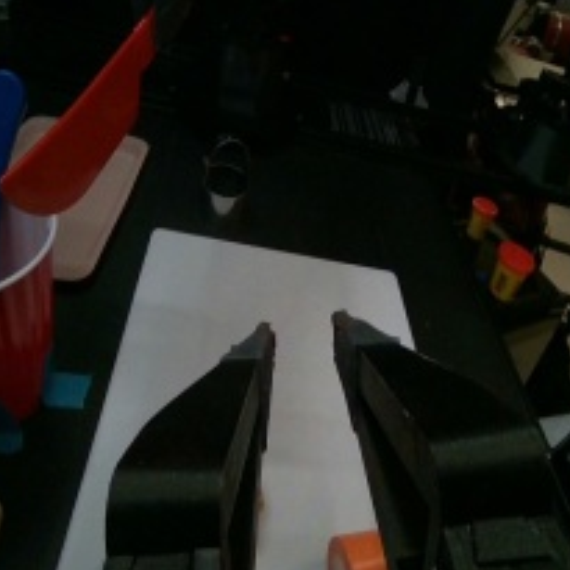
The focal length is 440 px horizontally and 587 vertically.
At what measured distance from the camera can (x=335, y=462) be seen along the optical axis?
346mm

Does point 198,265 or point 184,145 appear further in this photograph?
point 184,145

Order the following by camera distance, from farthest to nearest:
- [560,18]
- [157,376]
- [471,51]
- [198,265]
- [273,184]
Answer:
1. [560,18]
2. [471,51]
3. [273,184]
4. [198,265]
5. [157,376]

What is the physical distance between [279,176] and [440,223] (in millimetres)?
225

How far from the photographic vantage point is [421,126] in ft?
2.557

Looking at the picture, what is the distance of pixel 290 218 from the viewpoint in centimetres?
53.0

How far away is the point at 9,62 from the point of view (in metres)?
0.616

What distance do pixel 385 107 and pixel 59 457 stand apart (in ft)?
2.196

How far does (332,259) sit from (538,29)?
1394 mm

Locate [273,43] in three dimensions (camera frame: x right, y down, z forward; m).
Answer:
(-0.016, -0.255, 0.605)

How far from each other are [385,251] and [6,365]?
39.4 cm

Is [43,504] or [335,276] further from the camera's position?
[335,276]

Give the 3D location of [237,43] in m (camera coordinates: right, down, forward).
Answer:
(-0.064, -0.247, 0.587)

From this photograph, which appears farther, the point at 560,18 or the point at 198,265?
the point at 560,18

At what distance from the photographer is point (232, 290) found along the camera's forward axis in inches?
17.16

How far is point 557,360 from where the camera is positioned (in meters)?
1.392

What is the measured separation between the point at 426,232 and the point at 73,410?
441mm

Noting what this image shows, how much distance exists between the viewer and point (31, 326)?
0.274m

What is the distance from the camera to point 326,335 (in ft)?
1.395

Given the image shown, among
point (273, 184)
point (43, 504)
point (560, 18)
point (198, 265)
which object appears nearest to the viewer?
point (43, 504)

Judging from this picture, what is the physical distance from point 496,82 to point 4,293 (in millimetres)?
888

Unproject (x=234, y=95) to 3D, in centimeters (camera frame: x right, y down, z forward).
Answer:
(-6.9, -19.6, 59.7)

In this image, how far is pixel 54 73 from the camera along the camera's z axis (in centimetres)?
61.9
